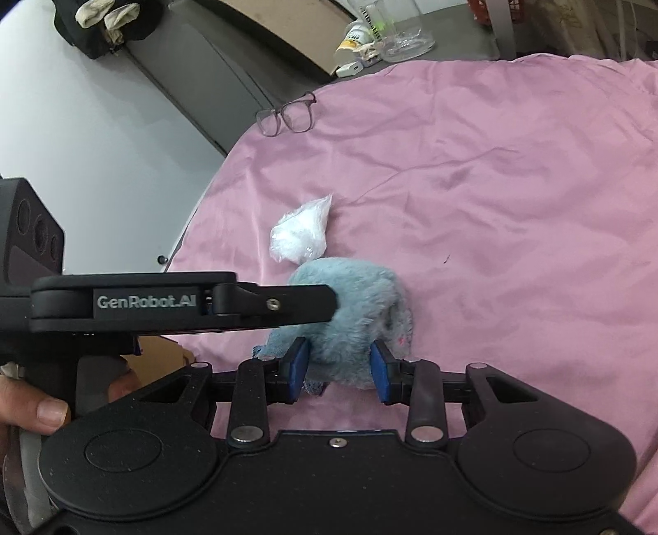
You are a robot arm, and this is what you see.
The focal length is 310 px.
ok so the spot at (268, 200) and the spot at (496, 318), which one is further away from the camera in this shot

the spot at (268, 200)

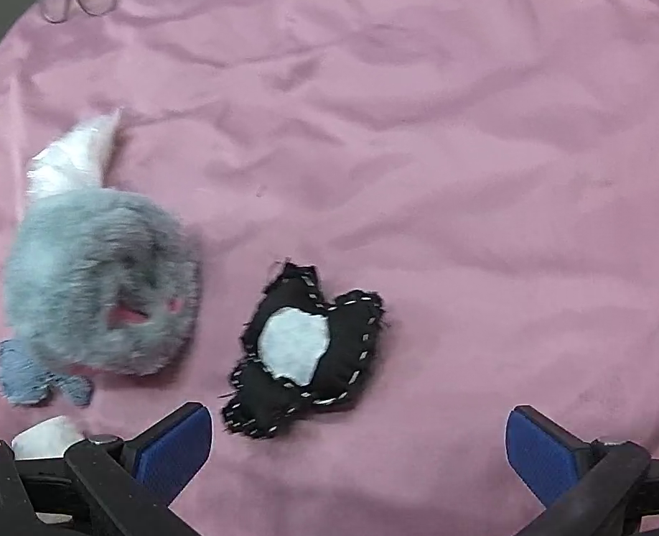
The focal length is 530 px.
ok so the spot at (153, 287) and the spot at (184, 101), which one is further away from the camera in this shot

the spot at (184, 101)

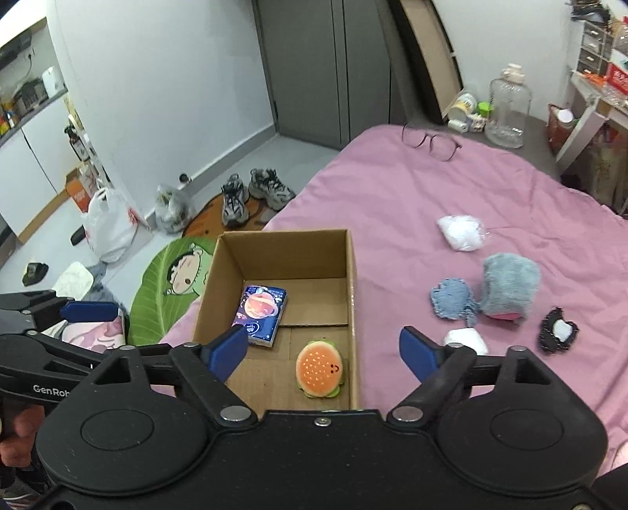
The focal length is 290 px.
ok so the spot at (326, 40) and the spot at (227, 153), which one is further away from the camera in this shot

the spot at (227, 153)

